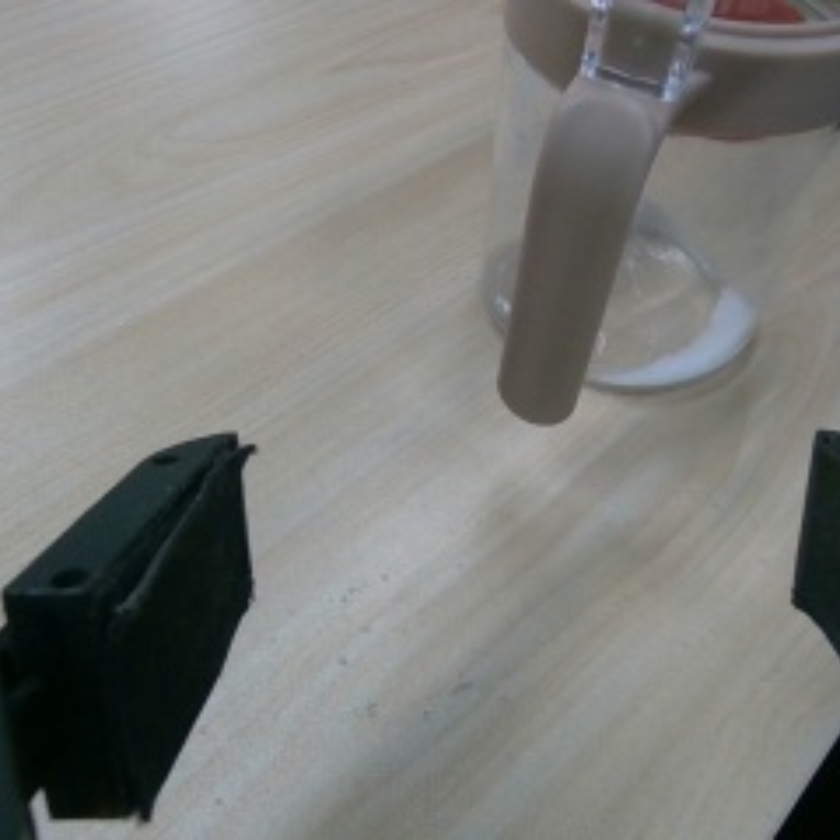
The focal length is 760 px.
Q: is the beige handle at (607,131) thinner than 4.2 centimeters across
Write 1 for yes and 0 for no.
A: 1
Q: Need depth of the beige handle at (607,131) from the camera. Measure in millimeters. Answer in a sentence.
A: The range from the camera to the beige handle at (607,131) is 119 millimeters.
